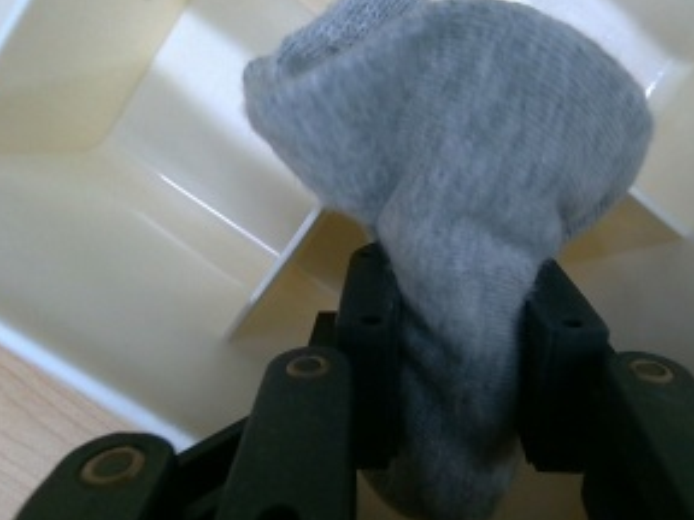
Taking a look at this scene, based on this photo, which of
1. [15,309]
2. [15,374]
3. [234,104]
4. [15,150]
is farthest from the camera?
[15,374]

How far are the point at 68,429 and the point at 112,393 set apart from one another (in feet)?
0.357

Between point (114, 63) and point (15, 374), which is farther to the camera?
point (15, 374)

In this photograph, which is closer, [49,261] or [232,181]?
[49,261]

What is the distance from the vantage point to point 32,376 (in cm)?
15.8

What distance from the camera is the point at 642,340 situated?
0.258 feet

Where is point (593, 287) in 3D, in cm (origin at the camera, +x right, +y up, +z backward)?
(5.3, -0.6, -10.8)

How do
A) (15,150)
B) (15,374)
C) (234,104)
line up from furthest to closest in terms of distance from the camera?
(15,374)
(234,104)
(15,150)

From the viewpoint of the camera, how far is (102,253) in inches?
3.94

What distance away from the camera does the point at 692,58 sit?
0.126 meters

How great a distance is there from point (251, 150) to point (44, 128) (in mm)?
45

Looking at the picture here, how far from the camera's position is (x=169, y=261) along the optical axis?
0.377 ft

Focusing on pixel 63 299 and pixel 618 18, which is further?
pixel 618 18

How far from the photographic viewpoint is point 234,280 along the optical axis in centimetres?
12.5

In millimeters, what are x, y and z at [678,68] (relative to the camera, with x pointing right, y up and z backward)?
(86, 50, -127)

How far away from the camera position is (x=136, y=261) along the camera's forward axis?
0.347 ft

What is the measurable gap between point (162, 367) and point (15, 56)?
0.060 meters

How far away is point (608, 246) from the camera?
0.107m

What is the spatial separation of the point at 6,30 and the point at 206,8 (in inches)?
2.09

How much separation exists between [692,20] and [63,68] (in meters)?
0.146

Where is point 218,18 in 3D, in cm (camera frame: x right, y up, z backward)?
(-3.1, 6.0, -13.4)

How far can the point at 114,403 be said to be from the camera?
0.218 feet
